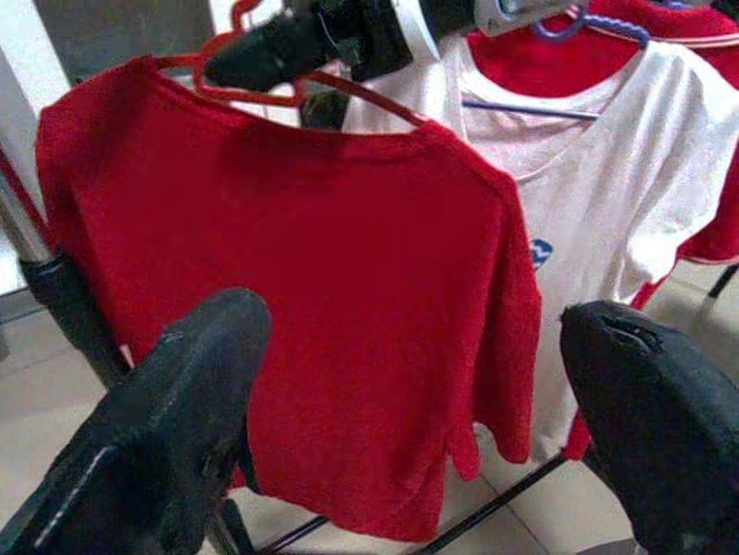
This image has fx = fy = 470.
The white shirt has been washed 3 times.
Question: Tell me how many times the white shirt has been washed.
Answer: The white shirt has been washed 3 times.

Question: Say which is nearer to the lens: the spot at pixel column 389, row 178 or the spot at pixel column 207, row 319.
Answer: the spot at pixel column 207, row 319

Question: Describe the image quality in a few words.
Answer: Grainy and slightly soft

Question: The spot at pixel column 168, row 415 vs the white shirt at pixel column 576, row 175, which is nearer the lens?
Answer: the spot at pixel column 168, row 415

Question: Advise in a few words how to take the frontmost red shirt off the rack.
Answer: Lift it by its hanger

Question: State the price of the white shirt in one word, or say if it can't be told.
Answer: Unknown

